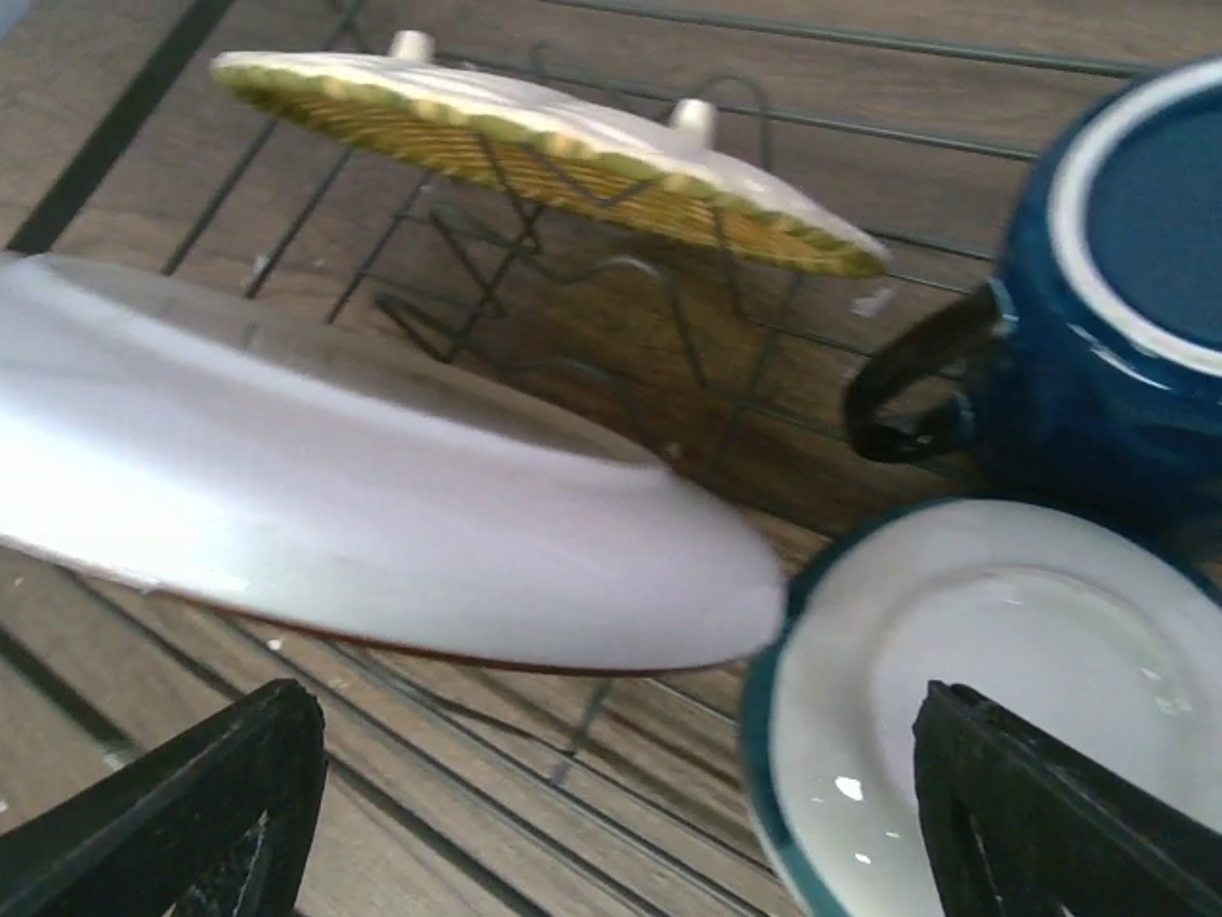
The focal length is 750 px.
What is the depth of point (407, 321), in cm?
31.6
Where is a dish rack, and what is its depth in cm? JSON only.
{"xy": [493, 239], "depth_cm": 31.3}
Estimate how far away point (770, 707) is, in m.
0.15
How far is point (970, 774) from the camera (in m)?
0.08
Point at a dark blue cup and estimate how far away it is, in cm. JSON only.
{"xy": [1089, 400], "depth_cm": 14.3}
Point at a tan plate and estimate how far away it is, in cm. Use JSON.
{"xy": [485, 128], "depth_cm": 12.6}
